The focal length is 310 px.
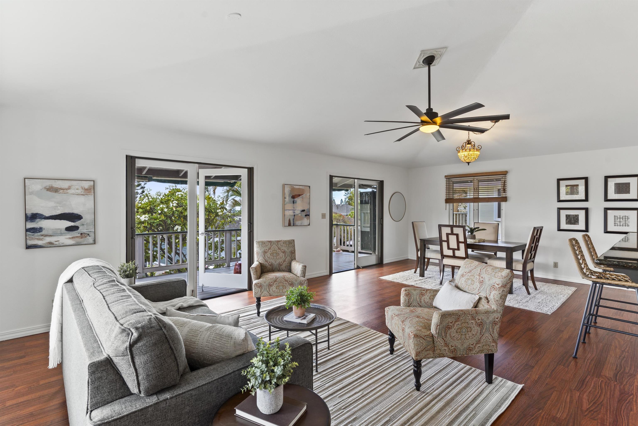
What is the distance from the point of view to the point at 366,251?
6.89 metres

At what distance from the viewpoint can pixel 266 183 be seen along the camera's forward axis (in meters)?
4.91

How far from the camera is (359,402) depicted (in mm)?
2055

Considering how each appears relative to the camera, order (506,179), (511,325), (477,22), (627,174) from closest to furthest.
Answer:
(477,22)
(511,325)
(627,174)
(506,179)

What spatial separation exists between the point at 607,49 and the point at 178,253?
5.44 m

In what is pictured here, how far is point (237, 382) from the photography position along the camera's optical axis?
4.19ft

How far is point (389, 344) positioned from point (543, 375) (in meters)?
1.16

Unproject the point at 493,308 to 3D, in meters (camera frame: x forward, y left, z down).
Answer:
(2.20, -1.25, 0.68)

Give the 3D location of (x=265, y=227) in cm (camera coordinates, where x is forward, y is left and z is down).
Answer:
(491, 85, 24)

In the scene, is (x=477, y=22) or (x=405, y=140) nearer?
(x=477, y=22)

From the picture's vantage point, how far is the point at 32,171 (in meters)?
3.10

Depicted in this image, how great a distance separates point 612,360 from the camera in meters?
2.58

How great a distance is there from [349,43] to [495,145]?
4.04 m

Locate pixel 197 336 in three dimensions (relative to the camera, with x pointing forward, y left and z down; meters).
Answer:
(1.40, 0.55, 0.56)

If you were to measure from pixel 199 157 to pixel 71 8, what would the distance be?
2.33 meters

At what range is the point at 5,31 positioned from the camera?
205 cm

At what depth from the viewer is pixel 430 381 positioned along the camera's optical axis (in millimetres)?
2287

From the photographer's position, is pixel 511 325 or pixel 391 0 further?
pixel 511 325

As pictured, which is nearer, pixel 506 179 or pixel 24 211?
pixel 24 211

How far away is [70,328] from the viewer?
62.9 inches

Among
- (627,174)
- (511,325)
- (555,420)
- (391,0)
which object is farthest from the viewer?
(627,174)

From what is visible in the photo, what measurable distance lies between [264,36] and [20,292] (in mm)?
3453

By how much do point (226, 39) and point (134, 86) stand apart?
1.13 m
